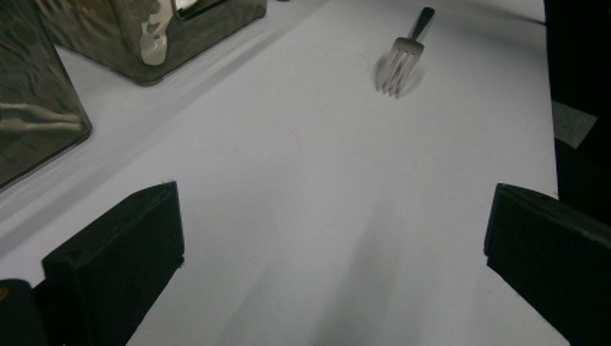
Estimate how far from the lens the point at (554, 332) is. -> About 14.2 cm
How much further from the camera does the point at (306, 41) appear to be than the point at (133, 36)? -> About 9.2 cm
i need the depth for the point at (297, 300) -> About 13.5 cm
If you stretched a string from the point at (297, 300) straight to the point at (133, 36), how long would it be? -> About 17.2 cm
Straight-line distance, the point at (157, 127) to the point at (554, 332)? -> About 23.0 cm
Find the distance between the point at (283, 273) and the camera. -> About 14.2 cm
